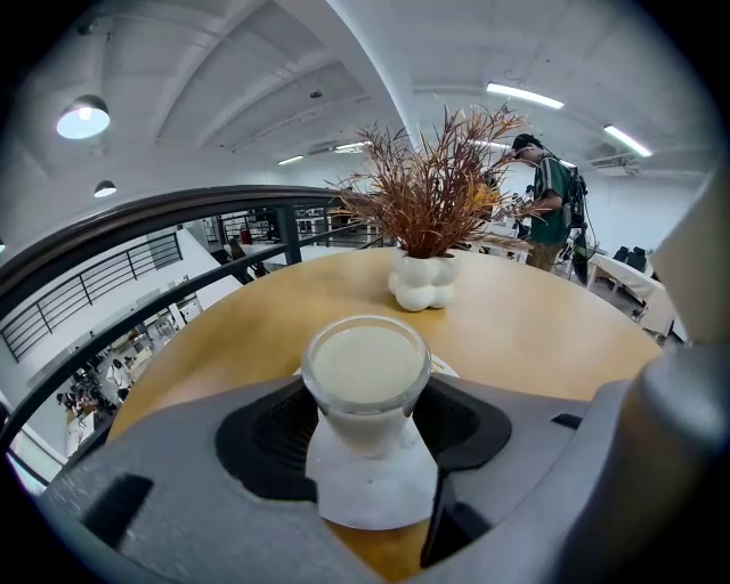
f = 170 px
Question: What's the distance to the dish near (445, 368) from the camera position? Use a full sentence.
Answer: The dish near (445, 368) appears at a camera distance of 0.140 meters.

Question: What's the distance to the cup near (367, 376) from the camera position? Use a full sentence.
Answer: The cup near (367, 376) appears at a camera distance of 0.067 meters.

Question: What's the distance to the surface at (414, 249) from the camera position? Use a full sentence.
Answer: The surface at (414, 249) appears at a camera distance of 0.204 meters.

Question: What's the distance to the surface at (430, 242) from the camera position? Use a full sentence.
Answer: The surface at (430, 242) appears at a camera distance of 0.187 meters.

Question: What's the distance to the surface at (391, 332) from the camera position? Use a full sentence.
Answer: The surface at (391, 332) appears at a camera distance of 0.085 meters.

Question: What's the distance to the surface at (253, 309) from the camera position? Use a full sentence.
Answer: The surface at (253, 309) appears at a camera distance of 0.243 meters.

